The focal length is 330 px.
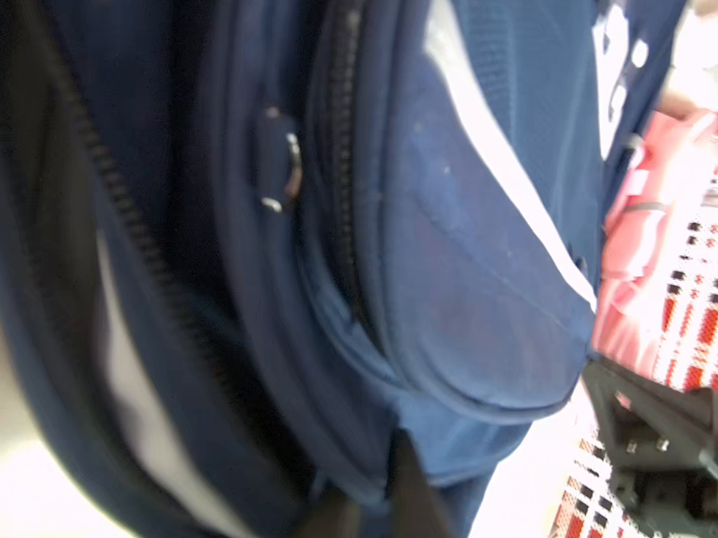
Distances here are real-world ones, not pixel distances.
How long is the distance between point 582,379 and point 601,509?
0.630 meters

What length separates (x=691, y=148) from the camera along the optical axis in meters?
0.340

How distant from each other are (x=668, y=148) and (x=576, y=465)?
649 mm

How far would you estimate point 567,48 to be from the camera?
0.330 ft

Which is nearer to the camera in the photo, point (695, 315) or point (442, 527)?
point (442, 527)

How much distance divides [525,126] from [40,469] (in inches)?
6.47

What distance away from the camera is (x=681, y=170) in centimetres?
34.1

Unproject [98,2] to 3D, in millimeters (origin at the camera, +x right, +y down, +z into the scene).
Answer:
(-41, -39, 52)

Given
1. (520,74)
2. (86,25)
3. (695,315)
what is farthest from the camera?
(695,315)

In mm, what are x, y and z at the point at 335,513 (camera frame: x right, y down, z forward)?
(-5, 45, 66)

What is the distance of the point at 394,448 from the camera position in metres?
0.085

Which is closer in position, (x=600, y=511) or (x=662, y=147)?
(x=662, y=147)

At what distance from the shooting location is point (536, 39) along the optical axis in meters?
0.085

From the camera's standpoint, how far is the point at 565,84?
0.107 m

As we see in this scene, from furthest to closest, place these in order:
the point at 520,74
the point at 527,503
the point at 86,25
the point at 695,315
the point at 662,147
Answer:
the point at 695,315 → the point at 527,503 → the point at 662,147 → the point at 520,74 → the point at 86,25

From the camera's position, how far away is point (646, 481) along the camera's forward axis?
23.3 centimetres

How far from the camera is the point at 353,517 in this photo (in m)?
0.067

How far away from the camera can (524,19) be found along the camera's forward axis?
0.260ft

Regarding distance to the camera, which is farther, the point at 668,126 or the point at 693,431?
the point at 668,126

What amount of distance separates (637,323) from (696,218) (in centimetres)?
50.1

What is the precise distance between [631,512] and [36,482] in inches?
13.33

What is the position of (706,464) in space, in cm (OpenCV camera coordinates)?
(22.9, 12.0, 20.7)

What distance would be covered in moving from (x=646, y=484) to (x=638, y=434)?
32mm
